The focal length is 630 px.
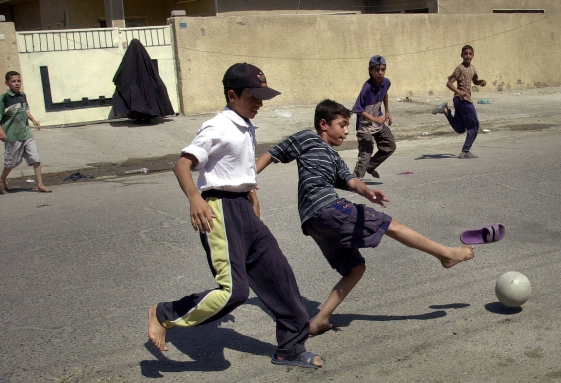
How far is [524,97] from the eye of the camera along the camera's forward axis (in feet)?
65.0

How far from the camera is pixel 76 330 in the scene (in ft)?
13.7

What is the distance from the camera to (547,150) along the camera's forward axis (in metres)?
10.4

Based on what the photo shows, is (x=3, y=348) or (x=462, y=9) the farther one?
(x=462, y=9)

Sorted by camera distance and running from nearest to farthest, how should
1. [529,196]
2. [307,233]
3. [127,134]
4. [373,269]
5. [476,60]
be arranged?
[307,233], [373,269], [529,196], [127,134], [476,60]

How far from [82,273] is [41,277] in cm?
33

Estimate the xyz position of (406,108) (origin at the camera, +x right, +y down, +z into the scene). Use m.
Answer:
(3.47, -2.27, 17.42)

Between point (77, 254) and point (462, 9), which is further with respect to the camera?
point (462, 9)

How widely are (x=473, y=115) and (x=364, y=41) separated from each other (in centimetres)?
853

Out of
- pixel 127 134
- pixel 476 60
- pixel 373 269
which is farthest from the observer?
pixel 476 60

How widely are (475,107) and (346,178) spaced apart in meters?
15.3

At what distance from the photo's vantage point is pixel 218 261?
331 cm

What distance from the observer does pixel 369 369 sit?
353cm

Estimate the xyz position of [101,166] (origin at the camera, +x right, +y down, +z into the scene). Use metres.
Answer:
(-3.28, -0.46, 11.59)

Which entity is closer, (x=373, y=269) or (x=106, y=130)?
(x=373, y=269)

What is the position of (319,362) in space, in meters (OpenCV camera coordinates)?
(0.22, 0.96, 3.55)

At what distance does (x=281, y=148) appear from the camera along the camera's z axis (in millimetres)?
3926

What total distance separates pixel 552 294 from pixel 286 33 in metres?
13.5

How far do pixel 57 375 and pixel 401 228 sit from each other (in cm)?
215

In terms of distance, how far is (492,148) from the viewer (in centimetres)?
1128

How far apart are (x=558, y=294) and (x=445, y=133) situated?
33.8 feet

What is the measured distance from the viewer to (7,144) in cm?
909

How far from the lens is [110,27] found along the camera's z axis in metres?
16.3
